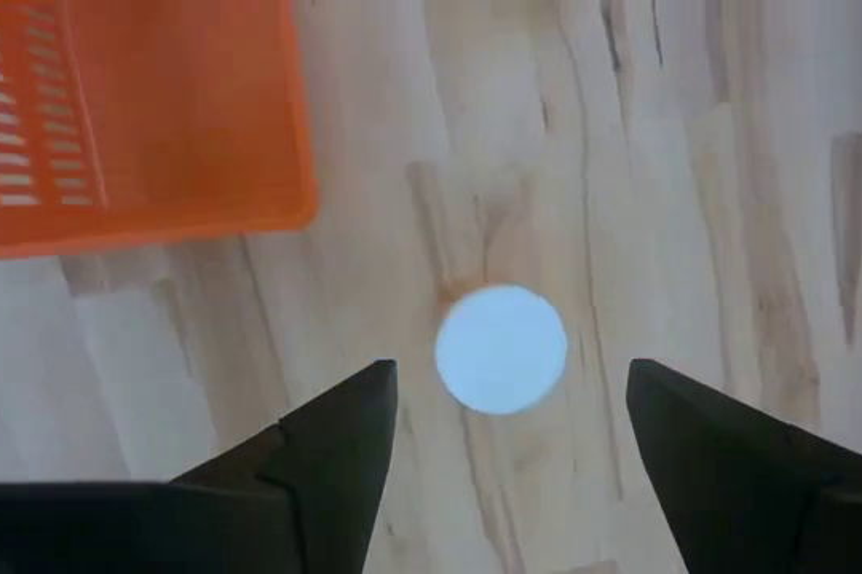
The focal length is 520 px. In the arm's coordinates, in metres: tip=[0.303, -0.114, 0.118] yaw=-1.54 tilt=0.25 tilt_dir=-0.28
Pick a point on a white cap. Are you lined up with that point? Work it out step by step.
White cap: pixel (500, 349)
Where the gripper would land: (482, 321)
Error right in the image ≈ 0.007 m
Error up in the image ≈ -0.010 m
Image right, in the arm's axes = (cos(yaw), sin(yaw)) = (cos(-1.54), sin(-1.54)) = (0.031, -1.000)
Image up, in the arm's axes = (-sin(yaw), cos(yaw)) = (1.000, 0.031)
Move = error right · image right + error up · image up = 0.007 · (0.031, -1.000) + (-0.010) · (1.000, 0.031) = (-0.010, -0.007) m
Goal = tip + move = (0.303, -0.114) + (-0.010, -0.007) = (0.293, -0.121) m
Distance to move = √((-0.010)² + (-0.007)²) = 0.012 m
Lined up (within 0.02 m)? 0.012 < 0.02, so yes
